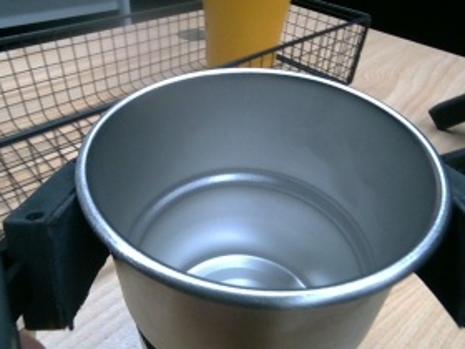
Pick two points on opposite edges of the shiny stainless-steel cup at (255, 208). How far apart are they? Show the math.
True size ≈ 6.4 cm
Edges: (83, 208), (447, 208)
Size in pixels = 447 − 83 = 364 px
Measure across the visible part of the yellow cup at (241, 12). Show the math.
True size ≈ 7.0 cm
Edges: (204, 15), (287, 9)
Size in pixels = √((287 − 204)² + (15 − 9)²) = 83 px
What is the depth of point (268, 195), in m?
0.125
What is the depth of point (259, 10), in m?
0.287
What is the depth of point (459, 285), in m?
0.068
